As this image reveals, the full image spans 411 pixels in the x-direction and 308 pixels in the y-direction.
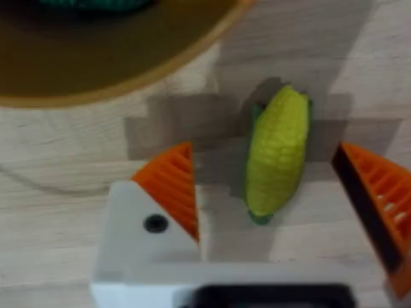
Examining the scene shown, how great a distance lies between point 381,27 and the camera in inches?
6.81

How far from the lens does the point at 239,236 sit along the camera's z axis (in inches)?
9.37

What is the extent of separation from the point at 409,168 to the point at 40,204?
0.832 ft

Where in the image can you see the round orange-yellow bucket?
(72, 52)

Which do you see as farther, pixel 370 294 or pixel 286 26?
pixel 370 294

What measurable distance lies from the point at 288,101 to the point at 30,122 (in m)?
0.15

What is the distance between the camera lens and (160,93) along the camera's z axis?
0.591 ft

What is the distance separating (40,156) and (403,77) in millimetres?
223

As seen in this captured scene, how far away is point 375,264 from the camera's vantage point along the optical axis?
10.09 inches

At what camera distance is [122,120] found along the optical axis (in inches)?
7.31

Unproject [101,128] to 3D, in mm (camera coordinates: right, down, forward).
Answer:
(-63, -16, 187)

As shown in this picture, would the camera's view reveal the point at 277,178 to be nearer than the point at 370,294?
Yes

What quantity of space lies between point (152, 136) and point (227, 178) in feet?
0.19

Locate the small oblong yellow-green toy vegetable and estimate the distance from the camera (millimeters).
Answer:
(277, 152), 171 millimeters

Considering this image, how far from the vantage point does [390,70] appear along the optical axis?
185 millimetres

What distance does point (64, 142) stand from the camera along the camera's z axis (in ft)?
0.62

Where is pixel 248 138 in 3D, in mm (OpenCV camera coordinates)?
(26, -10, 198)

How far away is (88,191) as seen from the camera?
20.8 centimetres

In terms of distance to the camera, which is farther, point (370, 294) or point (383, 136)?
point (370, 294)
